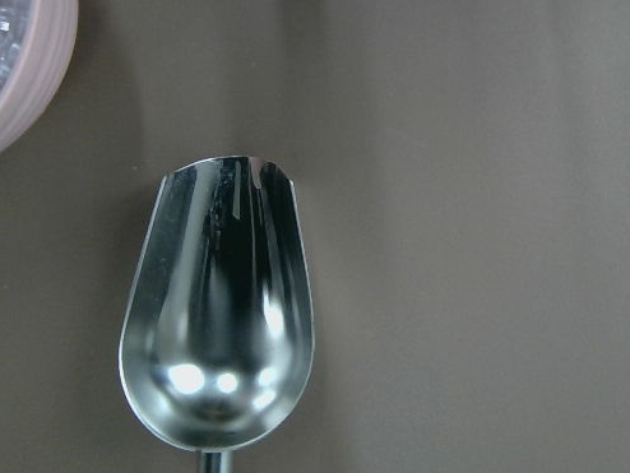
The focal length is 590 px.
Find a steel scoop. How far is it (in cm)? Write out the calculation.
Position in the image: (218, 309)
Edge pixels: (125, 314), (313, 314)
Size in the image = 313 − 125 = 188 px
Physical size ≈ 9.6 cm
Depth = focal length × physical size / size in the image = 590 × 9.6 / 188 = 30.1 cm
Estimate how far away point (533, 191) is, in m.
0.339
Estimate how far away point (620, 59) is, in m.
0.339
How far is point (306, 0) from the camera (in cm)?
33.9
